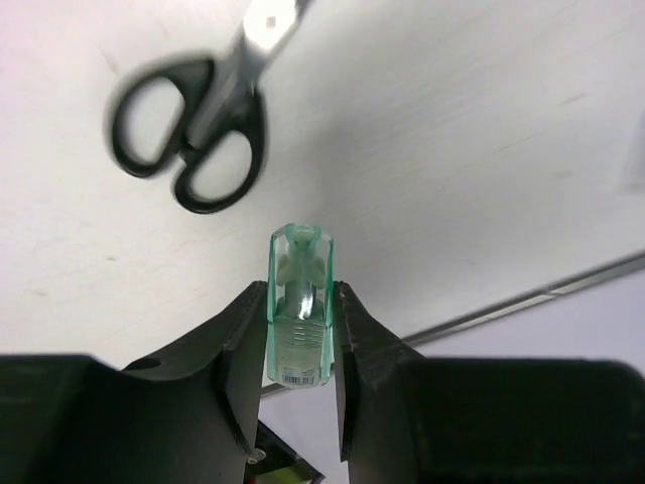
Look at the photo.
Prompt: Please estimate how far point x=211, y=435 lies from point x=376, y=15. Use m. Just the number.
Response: 0.153

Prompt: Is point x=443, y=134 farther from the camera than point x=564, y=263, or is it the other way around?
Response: point x=564, y=263

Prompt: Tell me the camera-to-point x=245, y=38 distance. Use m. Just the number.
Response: 0.155

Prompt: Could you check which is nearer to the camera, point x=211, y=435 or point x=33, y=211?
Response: point x=211, y=435

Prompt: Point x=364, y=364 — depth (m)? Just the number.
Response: 0.073

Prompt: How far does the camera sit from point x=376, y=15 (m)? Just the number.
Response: 0.151

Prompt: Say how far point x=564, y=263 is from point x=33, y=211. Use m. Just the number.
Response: 0.284

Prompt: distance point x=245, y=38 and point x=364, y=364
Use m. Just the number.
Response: 0.137

